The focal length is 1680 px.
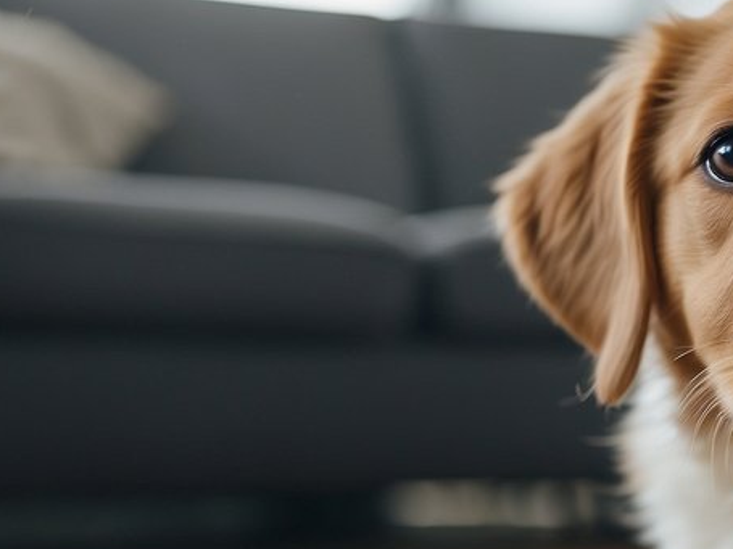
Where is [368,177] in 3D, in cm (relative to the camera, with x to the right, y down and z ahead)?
(1, -25, 437)

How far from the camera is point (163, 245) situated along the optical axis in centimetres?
316

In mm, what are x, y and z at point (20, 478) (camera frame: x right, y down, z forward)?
(-614, 366, 3075)

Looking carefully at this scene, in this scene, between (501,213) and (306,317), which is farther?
(306,317)

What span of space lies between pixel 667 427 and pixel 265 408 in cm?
180

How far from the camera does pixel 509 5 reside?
649cm

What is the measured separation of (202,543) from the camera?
13.6 ft

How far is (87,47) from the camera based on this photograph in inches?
161

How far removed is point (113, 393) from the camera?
3.17 metres

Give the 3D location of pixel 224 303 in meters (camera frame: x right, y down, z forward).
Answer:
(-0.27, 0.06, 3.23)

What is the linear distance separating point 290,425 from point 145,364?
0.32m

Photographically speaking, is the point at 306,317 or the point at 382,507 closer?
the point at 306,317

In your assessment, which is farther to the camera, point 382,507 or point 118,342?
point 382,507

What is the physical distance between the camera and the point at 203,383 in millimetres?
3252

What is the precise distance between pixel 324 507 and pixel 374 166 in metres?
0.96

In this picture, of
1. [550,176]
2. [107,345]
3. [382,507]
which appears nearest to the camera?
[550,176]

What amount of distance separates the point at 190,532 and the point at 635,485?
3126 millimetres

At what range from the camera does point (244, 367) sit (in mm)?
3295

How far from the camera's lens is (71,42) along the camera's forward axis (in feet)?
13.1

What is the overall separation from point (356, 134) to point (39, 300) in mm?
1495

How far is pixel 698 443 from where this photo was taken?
1489 millimetres

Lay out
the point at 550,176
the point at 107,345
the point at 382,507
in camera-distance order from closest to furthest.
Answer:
the point at 550,176
the point at 107,345
the point at 382,507

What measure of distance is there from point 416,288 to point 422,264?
6 cm
